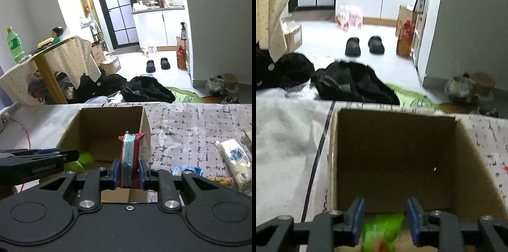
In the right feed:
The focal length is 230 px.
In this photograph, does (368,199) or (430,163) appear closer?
(368,199)

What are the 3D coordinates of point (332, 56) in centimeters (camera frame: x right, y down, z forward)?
(-36.3, -52.1, 164.6)

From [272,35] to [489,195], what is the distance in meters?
0.832

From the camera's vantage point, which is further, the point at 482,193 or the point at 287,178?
the point at 287,178

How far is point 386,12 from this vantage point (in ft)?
7.368

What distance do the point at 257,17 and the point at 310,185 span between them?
809mm

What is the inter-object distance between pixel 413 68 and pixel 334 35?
2.918 feet

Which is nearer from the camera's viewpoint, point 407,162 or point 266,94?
point 407,162

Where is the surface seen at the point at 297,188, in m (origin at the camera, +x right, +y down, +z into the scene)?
(-0.114, 0.082, 0.289)

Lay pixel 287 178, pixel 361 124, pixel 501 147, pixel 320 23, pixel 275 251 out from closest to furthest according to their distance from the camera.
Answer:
pixel 275 251 < pixel 361 124 < pixel 287 178 < pixel 501 147 < pixel 320 23

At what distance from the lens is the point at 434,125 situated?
0.925 ft

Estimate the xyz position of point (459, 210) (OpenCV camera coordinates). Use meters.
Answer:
(0.094, 0.100, 0.255)

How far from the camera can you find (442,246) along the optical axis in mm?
70

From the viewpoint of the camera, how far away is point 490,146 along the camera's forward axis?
0.386 metres

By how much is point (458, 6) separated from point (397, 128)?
1125 millimetres

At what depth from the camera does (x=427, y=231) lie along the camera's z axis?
9.3cm

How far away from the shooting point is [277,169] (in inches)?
12.10

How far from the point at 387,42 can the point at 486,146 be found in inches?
68.20

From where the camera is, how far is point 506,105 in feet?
4.507

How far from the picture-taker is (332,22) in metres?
2.343

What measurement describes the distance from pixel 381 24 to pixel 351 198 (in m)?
2.336

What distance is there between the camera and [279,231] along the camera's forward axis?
7.7 cm

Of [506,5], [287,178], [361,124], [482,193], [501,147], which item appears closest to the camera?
[482,193]
